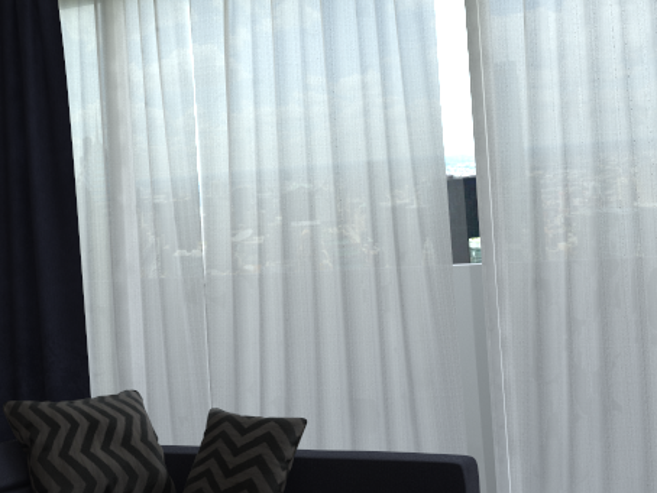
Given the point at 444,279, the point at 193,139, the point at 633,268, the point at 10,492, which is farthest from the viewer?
the point at 193,139

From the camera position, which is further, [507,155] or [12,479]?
[507,155]

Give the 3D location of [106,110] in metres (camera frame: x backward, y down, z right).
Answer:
(-5.69, -0.61, -1.00)

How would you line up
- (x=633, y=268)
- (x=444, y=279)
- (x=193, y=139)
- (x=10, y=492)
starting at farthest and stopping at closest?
(x=193, y=139)
(x=444, y=279)
(x=633, y=268)
(x=10, y=492)

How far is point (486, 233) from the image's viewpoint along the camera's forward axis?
5.16m

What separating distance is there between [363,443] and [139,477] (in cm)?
102

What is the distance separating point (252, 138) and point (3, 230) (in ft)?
4.33

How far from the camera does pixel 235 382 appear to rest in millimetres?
5463

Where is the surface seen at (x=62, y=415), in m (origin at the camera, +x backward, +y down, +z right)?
(-4.67, 0.63, -0.98)

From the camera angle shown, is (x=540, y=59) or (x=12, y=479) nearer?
(x=12, y=479)

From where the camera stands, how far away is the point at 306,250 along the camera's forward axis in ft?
17.7

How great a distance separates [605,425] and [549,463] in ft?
0.85

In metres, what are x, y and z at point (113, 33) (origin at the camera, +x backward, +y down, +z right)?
(-5.73, -0.97, -0.98)

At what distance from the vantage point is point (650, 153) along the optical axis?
4839 mm

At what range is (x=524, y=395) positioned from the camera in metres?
5.01

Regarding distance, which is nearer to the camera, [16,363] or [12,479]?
[12,479]

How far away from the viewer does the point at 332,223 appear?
17.6 ft

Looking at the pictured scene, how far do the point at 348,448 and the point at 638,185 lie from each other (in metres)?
1.57

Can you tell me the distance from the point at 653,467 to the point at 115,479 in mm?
1934

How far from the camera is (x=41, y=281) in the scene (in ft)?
18.9

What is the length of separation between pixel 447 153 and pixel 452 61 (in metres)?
0.37

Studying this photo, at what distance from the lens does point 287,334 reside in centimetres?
538

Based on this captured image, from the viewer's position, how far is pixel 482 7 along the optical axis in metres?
5.02
